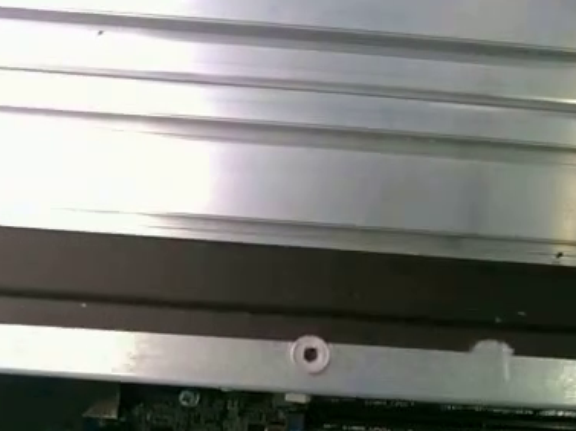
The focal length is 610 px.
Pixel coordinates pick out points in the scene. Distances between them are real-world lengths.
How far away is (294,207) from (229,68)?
0.06 meters

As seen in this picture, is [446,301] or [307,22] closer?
[446,301]

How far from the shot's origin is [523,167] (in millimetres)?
246

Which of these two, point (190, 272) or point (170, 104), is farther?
point (170, 104)

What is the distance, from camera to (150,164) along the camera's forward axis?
25.2cm

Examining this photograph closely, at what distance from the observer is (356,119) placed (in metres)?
0.25

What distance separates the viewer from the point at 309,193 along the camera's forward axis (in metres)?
0.25

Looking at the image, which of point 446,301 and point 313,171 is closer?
point 446,301

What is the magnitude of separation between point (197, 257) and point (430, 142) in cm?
18.8

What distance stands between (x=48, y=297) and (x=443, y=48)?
20.8 centimetres

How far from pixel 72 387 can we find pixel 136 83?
0.462 feet

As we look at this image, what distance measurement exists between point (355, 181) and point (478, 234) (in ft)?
0.18

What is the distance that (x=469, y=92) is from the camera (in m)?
0.25

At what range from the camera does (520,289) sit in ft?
0.24

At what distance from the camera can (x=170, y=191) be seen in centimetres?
25.0

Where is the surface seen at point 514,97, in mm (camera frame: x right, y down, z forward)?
(92, -48, 245)

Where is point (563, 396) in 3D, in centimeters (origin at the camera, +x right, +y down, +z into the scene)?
(3.5, 2.3, 7.2)

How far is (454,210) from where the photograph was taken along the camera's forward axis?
0.810 feet

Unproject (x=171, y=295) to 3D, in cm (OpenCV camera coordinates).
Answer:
(-1.4, 1.0, 7.6)

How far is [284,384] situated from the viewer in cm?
7.5

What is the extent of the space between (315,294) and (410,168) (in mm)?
182
